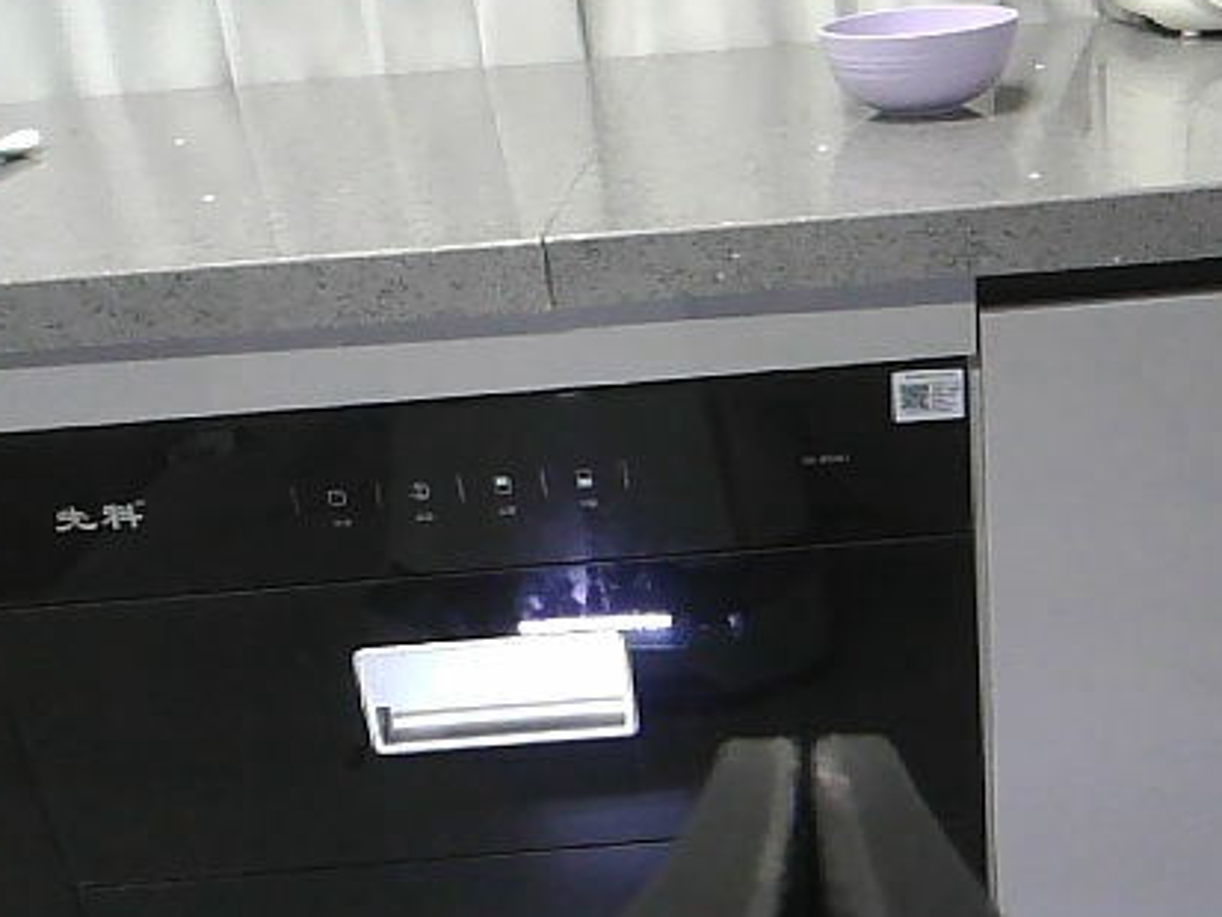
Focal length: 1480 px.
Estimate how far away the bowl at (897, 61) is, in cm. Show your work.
Real span ≈ 11.3 cm
Edges: (834, 65), (1008, 55)
Span in the image = √((1008 − 834)² + (65 − 55)²) = 174 px
Distance = focal length × real span ÷ span in the image = 1480 × 11.3 ÷ 174 = 96.1 cm
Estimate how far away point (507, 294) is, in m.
0.787
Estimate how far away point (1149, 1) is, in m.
1.207
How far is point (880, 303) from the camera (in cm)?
80.6
